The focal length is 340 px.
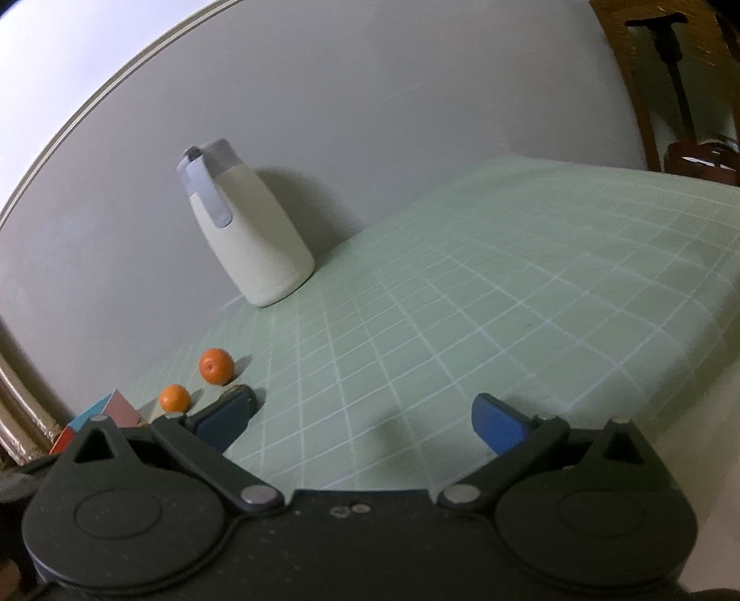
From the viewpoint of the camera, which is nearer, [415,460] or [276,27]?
[415,460]

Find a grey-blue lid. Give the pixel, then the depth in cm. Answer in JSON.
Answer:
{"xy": [224, 156], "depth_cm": 43.3}

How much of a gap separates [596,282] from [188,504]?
0.251 m

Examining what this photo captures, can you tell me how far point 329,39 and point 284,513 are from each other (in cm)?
66.6

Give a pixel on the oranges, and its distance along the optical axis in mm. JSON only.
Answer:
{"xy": [173, 398], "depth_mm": 350}

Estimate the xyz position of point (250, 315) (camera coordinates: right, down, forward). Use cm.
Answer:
(-17.4, 0.0, 52.5)

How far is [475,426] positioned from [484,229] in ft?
0.960

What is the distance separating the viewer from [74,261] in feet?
1.794

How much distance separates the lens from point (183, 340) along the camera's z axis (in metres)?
0.646

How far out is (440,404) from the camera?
19.3 centimetres

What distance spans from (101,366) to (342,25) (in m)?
0.894

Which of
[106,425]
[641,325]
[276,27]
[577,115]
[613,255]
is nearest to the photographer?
[106,425]

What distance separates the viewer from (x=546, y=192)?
362 mm

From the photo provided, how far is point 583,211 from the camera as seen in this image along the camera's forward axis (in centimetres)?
27.9

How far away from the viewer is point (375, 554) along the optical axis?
43 millimetres

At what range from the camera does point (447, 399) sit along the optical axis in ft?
0.637

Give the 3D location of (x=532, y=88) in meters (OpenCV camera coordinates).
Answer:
(0.349, -0.464, 0.524)

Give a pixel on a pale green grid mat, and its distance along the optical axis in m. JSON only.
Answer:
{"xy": [508, 300], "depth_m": 0.239}

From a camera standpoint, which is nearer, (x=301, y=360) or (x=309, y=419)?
(x=309, y=419)

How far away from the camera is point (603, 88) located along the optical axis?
20.60 inches
